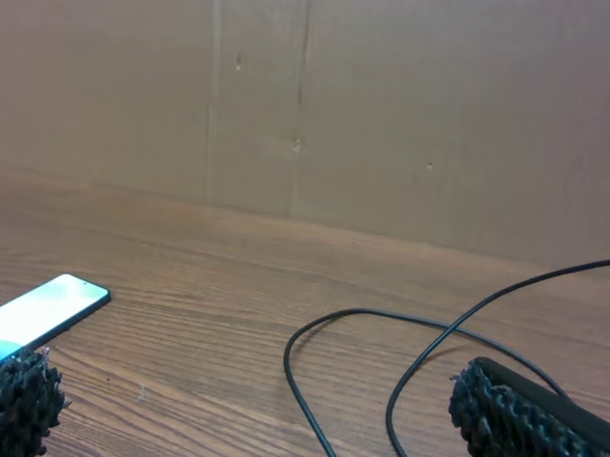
> teleop check: sideways distance from claw to the phone?
231mm left
> What is the projected distance from the fingertips to the phone along the approach direction?
Approx. 239mm
